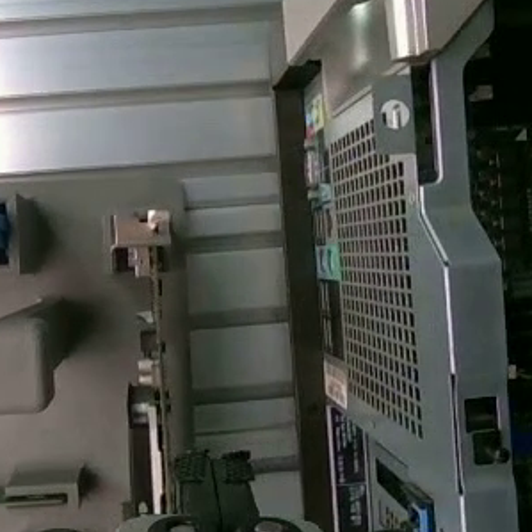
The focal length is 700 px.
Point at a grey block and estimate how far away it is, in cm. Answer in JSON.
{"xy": [8, 356], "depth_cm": 22.0}
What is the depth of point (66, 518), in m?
0.363
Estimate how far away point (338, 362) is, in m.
0.327
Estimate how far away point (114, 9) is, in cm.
36.4
